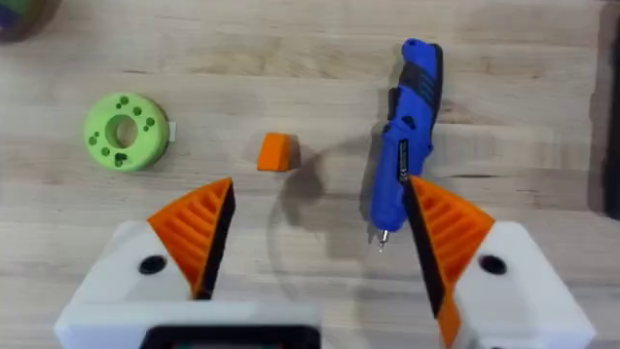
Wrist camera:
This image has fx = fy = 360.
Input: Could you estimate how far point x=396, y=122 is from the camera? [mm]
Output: 369 millimetres
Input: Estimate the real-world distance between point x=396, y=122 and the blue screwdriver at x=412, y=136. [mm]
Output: 22 millimetres
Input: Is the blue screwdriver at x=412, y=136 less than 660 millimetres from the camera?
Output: yes
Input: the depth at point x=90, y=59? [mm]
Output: 420 millimetres
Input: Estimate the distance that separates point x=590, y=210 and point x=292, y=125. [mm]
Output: 349 millimetres
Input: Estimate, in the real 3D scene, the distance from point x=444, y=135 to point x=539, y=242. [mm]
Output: 161 millimetres
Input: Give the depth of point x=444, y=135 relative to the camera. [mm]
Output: 402 millimetres
